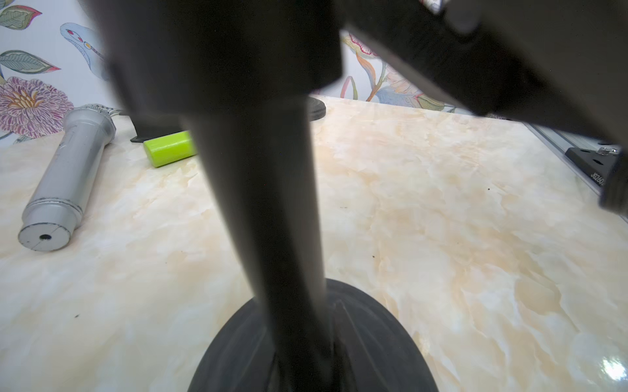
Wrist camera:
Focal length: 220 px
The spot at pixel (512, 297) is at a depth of 15 cm.
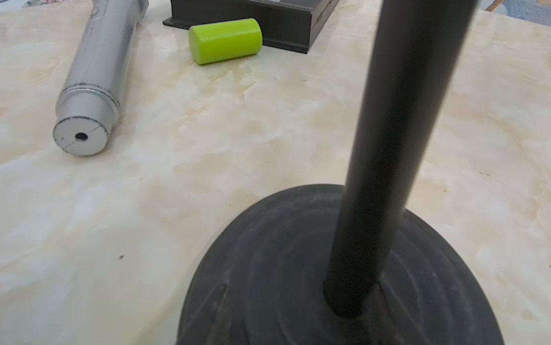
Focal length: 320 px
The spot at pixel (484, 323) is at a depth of 10 cm.
